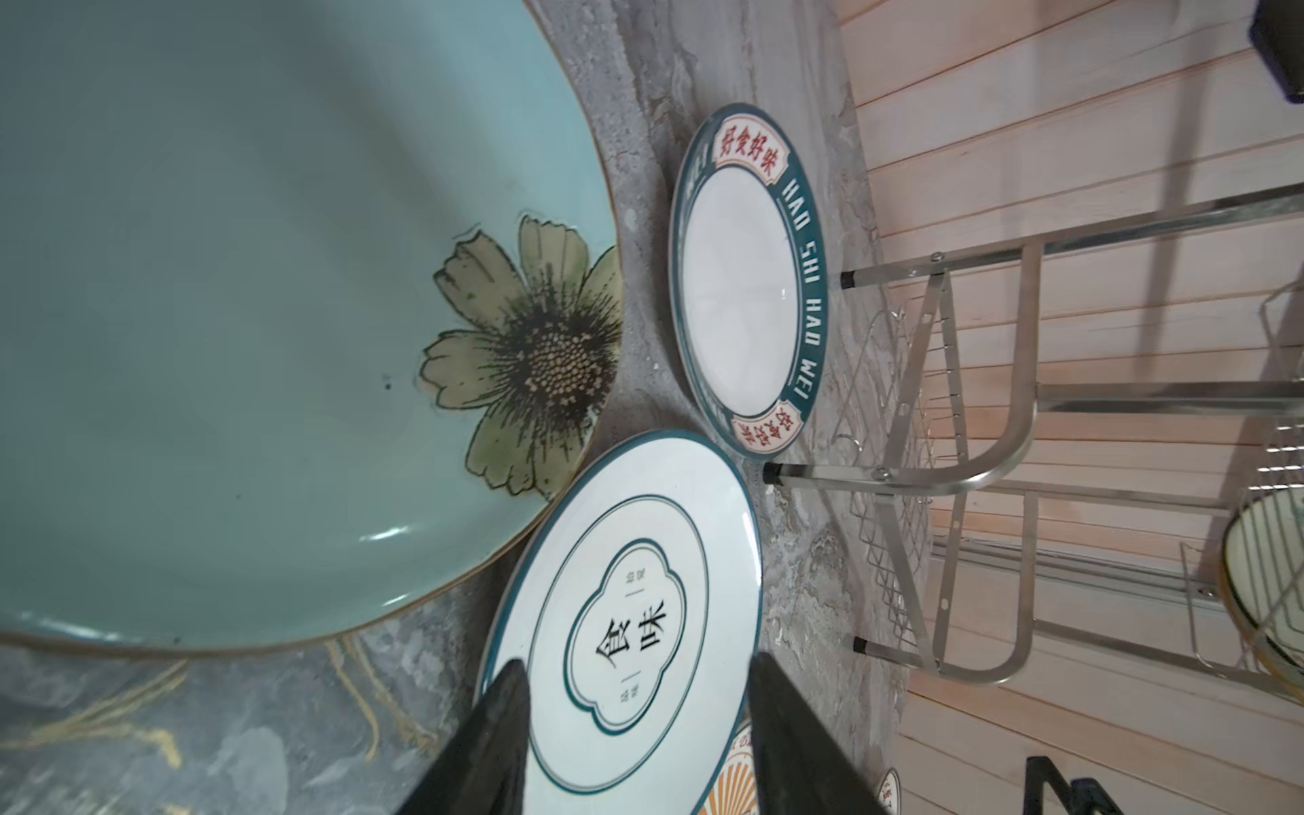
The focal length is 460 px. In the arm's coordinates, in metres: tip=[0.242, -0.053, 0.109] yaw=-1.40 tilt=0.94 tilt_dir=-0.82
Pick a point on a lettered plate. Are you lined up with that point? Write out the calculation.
Lettered plate: pixel (749, 276)
Going straight down, the gripper lands at: (468, 588)
Gap right in the picture ≈ 0.204 m
Gap up in the picture ≈ 0.134 m
Picture right, in the arm's axes = (cos(yaw), sin(yaw)) = (cos(-1.40), sin(-1.40)) = (0.170, -0.985)
Picture up, in the arm's axes = (-sin(yaw), cos(yaw)) = (0.985, 0.170)
Move = gap right × picture right + gap up × picture up = 0.204 × (0.170, -0.985) + 0.134 × (0.985, 0.170) = (0.167, -0.178) m
Target = tip + move = (0.242, -0.053) + (0.167, -0.178) = (0.409, -0.231) m
Length of the move = √(0.167² + (-0.178)²) = 0.244 m
Lined up (within 0.02 m)? 0.244 ≥ 0.02, so no
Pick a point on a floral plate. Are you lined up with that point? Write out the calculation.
Floral plate: pixel (310, 261)
Going straight down, the gripper lands at: (468, 588)
Gap right in the picture ≈ -0.036 m
Gap up in the picture ≈ 0.091 m
Picture right, in the arm's axes = (cos(yaw), sin(yaw)) = (cos(-1.40), sin(-1.40)) = (0.170, -0.985)
Picture up, in the arm's axes = (-sin(yaw), cos(yaw)) = (0.985, 0.170)
Move = gap right × picture right + gap up × picture up = -0.036 × (0.170, -0.985) + 0.091 × (0.985, 0.170) = (0.084, 0.051) m
Target = tip + move = (0.242, -0.053) + (0.084, 0.051) = (0.326, -0.002) m
Length of the move = √(0.084² + 0.051²) = 0.098 m
Lined up (within 0.02 m)? 0.098 ≥ 0.02, so no
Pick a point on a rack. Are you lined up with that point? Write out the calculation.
Rack: pixel (894, 479)
Going straight down, the gripper lands at: (468, 588)
Gap right in the picture ≈ 0.242 m
Gap up in the picture ≈ 0.011 m
Picture right, in the arm's axes = (cos(yaw), sin(yaw)) = (cos(-1.40), sin(-1.40)) = (0.170, -0.985)
Picture up, in the arm's axes = (-sin(yaw), cos(yaw)) = (0.985, 0.170)
Move = gap right × picture right + gap up × picture up = 0.242 × (0.170, -0.985) + 0.011 × (0.985, 0.170) = (0.052, -0.236) m
Target = tip + move = (0.242, -0.053) + (0.052, -0.236) = (0.294, -0.289) m
Length of the move = √(0.052² + (-0.236)²) = 0.242 m
Lined up (within 0.02 m)? 0.242 ≥ 0.02, so no
